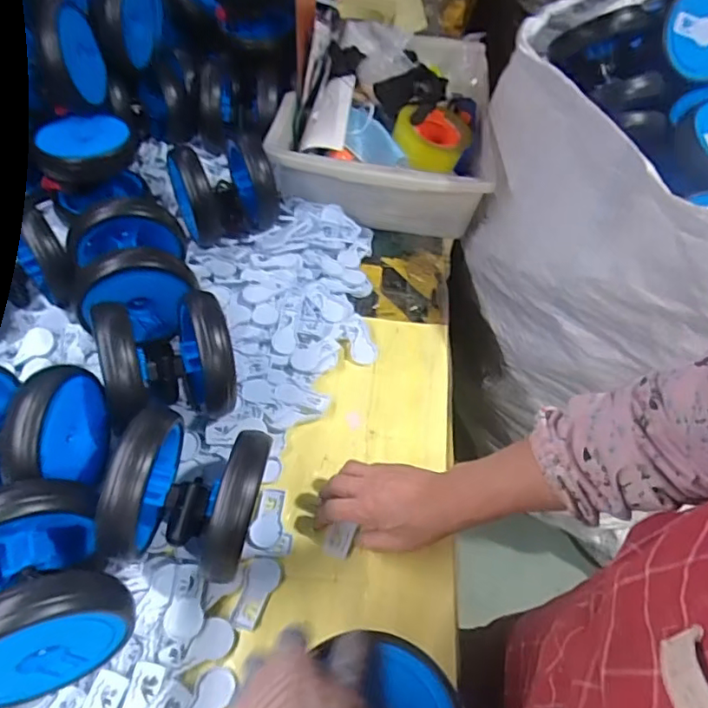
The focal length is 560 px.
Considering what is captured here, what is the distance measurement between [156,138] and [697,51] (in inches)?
31.90

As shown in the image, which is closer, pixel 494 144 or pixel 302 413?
pixel 302 413

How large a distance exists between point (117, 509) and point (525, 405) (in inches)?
26.90

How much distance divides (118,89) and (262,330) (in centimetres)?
46.7

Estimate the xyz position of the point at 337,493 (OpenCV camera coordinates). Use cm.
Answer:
(-1.7, 13.7, 55.3)

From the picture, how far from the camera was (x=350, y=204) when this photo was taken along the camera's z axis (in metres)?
0.866

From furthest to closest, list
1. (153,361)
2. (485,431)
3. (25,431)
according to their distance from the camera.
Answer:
(485,431) → (153,361) → (25,431)

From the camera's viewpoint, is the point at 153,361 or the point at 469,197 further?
the point at 469,197

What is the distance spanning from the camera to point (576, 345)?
2.472 ft

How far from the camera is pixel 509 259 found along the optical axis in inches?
31.44

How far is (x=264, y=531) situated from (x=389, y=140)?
1.946 feet

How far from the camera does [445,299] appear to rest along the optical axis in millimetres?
803

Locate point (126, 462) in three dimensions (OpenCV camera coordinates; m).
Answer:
(-0.191, 0.090, 0.472)

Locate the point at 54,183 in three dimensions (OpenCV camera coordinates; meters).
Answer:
(-0.409, -0.233, 0.769)

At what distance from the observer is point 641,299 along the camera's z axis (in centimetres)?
63.2

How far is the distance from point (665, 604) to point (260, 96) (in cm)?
88.1

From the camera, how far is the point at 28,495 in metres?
0.439

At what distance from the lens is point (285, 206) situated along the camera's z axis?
0.874 metres

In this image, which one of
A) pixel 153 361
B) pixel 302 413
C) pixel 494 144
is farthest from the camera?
pixel 494 144

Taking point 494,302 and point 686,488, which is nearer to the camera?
point 686,488

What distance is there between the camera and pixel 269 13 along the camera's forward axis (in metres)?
0.872

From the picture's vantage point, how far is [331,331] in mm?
733

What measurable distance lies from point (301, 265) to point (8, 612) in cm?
54.8
